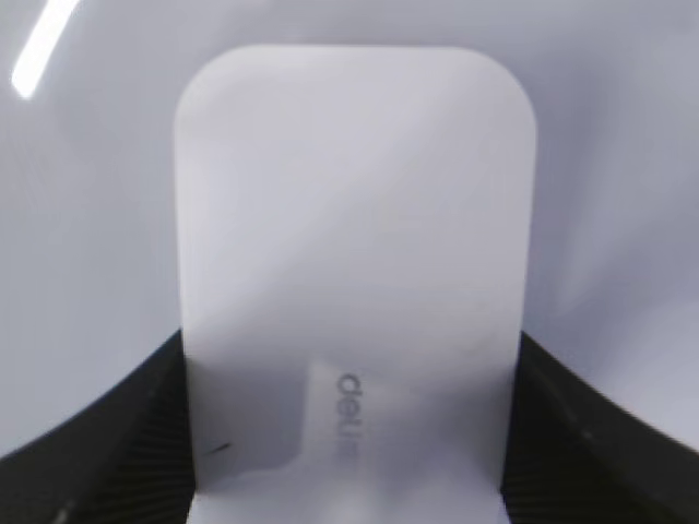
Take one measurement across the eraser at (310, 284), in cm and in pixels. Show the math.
True size ≈ 6.1 cm
Endpoints: (180, 284), (524, 284)
Apparent size = 524 − 180 = 344 px
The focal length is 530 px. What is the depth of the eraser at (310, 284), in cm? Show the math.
Distance = focal length × true size / apparent size = 530 × 6.1 / 344 = 9.4 cm
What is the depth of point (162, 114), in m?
0.123
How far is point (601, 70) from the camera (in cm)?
11.1
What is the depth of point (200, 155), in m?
0.090
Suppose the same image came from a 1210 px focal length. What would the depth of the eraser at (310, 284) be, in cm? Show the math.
Distance = focal length × true size / apparent size = 1210 × 6.1 / 344 = 21.5 cm
